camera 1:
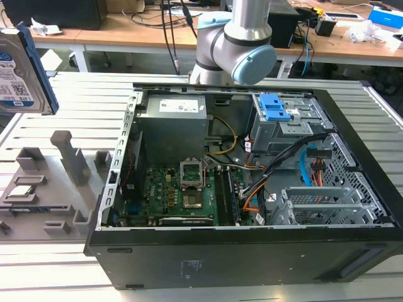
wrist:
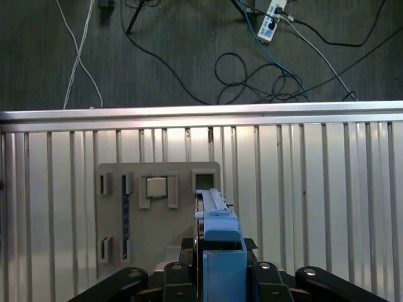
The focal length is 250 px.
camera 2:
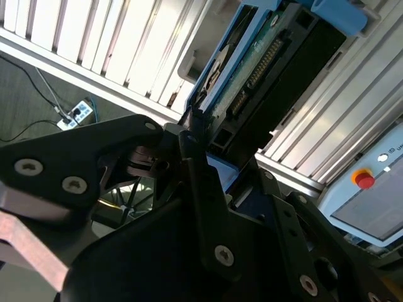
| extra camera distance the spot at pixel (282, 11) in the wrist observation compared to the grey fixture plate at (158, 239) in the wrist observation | 0.83 m |
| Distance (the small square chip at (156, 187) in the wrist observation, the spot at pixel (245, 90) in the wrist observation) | 1.00 m |
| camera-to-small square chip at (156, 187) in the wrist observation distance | 0.41 m |
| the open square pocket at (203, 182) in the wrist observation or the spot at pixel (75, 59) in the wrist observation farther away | The spot at pixel (75, 59) in the wrist observation |
